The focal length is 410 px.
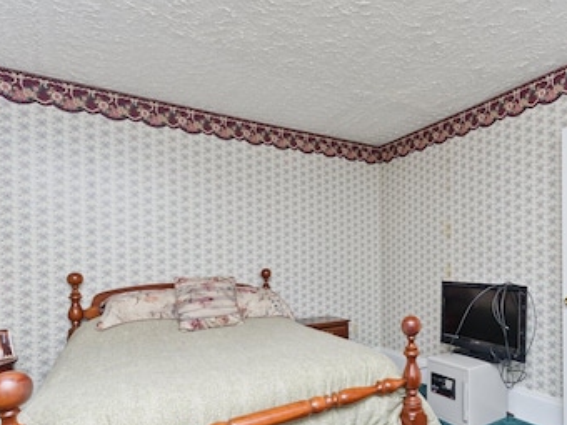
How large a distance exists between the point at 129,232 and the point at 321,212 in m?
1.67

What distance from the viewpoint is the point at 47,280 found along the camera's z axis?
3326 mm

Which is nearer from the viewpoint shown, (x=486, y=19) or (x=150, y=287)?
(x=486, y=19)

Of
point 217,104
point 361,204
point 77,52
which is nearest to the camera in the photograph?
point 77,52

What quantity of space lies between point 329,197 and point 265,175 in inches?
26.7

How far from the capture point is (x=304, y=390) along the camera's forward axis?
1.59 metres

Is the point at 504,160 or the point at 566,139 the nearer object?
the point at 566,139

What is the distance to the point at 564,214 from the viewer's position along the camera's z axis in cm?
238

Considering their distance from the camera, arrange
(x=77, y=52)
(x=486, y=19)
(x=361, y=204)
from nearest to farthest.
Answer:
(x=486, y=19)
(x=77, y=52)
(x=361, y=204)

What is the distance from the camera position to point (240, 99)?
3506mm

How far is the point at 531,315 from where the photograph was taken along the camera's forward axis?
2646mm

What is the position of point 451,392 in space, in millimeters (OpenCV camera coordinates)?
(1219, 1317, 2709)

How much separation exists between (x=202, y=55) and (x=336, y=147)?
1.83 meters

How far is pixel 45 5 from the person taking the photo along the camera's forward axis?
98.5 inches

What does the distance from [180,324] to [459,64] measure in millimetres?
2511

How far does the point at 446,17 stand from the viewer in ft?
7.06

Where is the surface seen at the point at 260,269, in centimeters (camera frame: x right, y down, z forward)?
(-16, 53, 389)

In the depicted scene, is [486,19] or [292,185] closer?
[486,19]

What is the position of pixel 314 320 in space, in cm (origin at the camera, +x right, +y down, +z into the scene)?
(31, 101, 377)

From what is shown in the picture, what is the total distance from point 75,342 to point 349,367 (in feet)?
5.49

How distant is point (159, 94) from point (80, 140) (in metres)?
0.65

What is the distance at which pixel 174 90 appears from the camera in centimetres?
346

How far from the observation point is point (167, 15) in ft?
8.01
